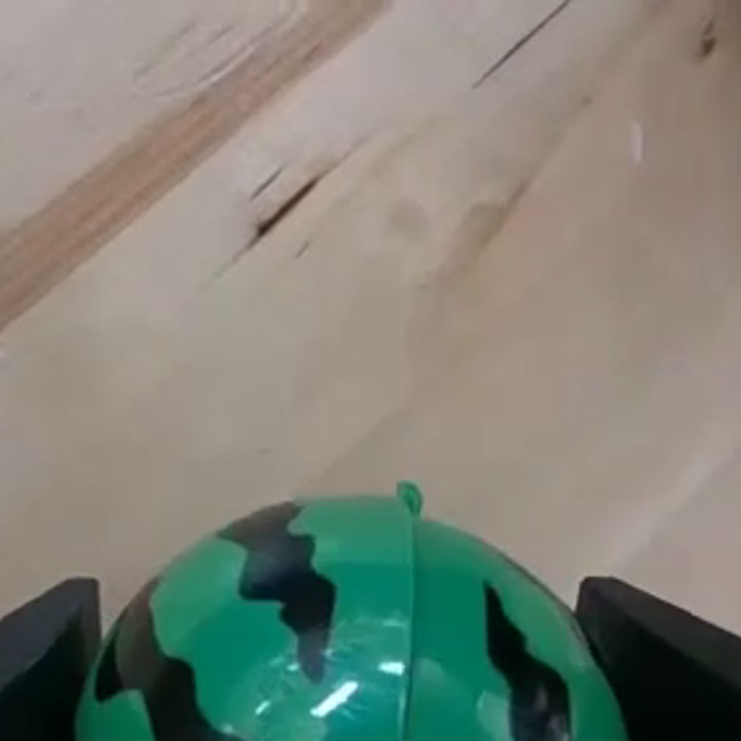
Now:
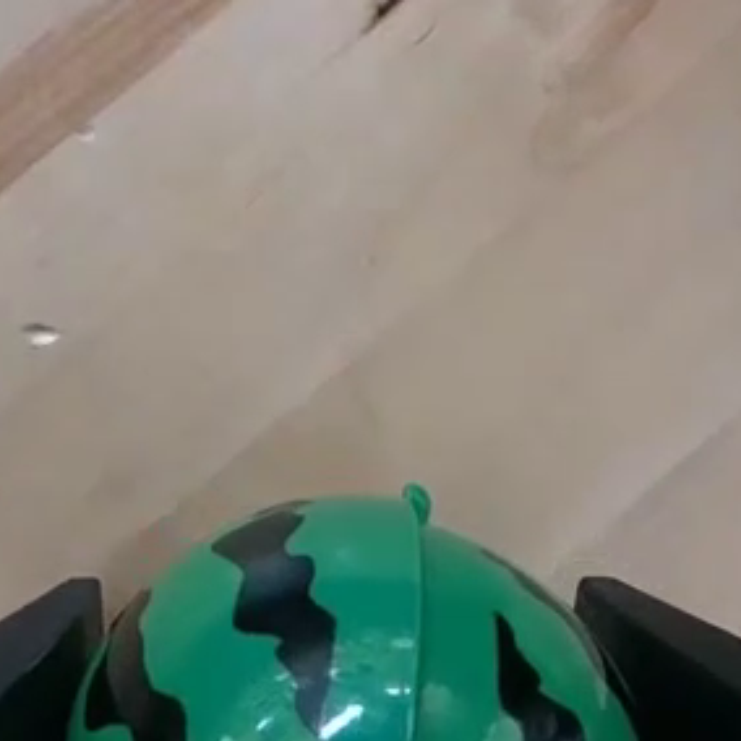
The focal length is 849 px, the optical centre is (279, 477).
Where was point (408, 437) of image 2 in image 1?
hidden
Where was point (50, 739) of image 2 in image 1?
on the gripper
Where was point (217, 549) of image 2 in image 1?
moved
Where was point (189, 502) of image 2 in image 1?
hidden
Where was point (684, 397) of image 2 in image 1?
[570, 556]
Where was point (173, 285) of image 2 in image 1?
[79, 482]
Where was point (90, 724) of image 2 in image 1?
on the gripper
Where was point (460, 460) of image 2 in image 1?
hidden
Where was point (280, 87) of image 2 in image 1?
[173, 299]
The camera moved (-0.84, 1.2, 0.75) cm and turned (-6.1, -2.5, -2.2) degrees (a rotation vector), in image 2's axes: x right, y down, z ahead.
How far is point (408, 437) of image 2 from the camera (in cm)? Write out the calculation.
Match in image 1: hidden, so can't triangulate
Depth ≈ 11.7 cm
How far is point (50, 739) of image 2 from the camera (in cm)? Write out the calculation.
Match in image 1: it moves with the camera, so can't triangulate
Depth ≈ 8.6 cm
